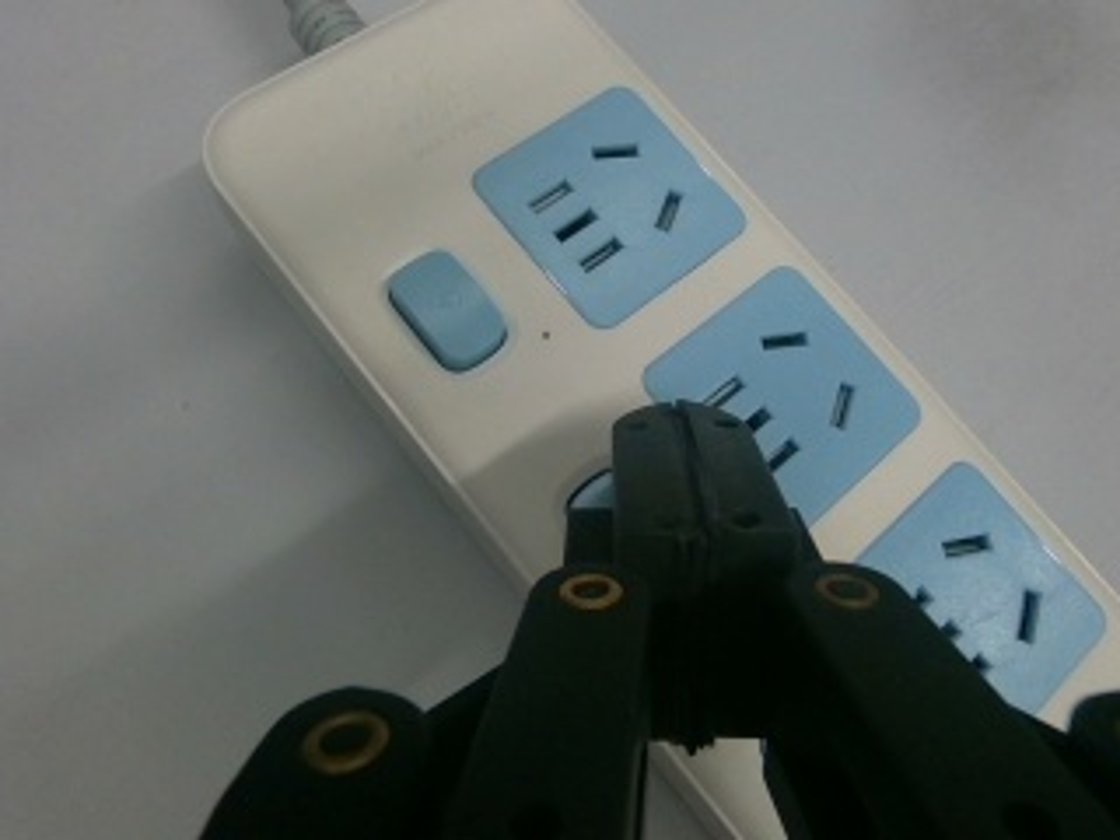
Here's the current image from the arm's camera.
Input: Holding the camera still, in which sideways direction must the power strip be moved to be centred in the image?
Output: right
Input: Does the width of the blue switch fall short of 0.93 inches? True or false?
Output: True
Input: What camera-frame translation would place the power strip at (369, 194) exactly where the blue switch at (442, 313) is (left/right, up/down, forward/back)? I need it in inches. Count right and down and forward as positive.
Output: [+0.5, +0.8, -0.2]
